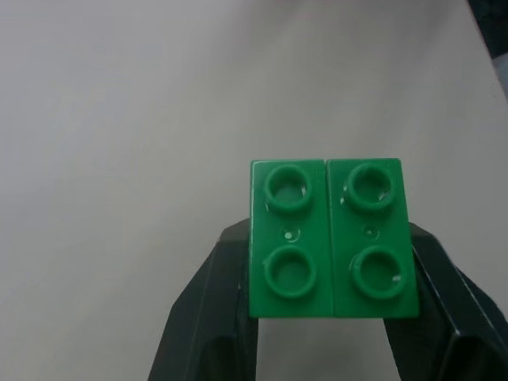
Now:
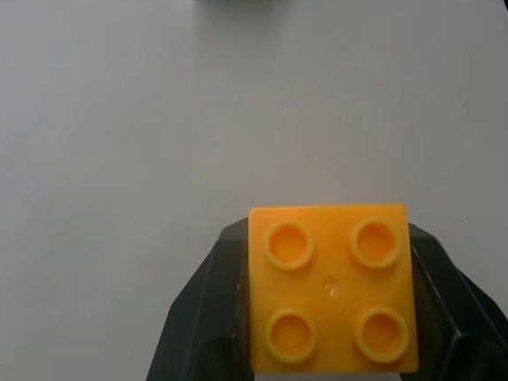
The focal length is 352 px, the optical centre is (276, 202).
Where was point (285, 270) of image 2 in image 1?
moved
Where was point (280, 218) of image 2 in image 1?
moved
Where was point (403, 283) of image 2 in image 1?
moved
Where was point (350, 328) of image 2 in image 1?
moved
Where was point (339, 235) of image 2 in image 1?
moved
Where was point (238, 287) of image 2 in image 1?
on the gripper
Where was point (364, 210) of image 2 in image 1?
moved
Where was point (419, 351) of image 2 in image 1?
on the gripper
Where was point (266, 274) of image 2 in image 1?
moved
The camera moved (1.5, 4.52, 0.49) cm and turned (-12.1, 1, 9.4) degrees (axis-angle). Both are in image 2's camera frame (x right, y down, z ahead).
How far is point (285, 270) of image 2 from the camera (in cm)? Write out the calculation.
Match in image 1: it moved, so can't triangulate
Estimated depth: about 7.1 cm
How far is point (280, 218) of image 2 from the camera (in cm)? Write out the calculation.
Match in image 1: it moved, so can't triangulate
Estimated depth: about 7.4 cm
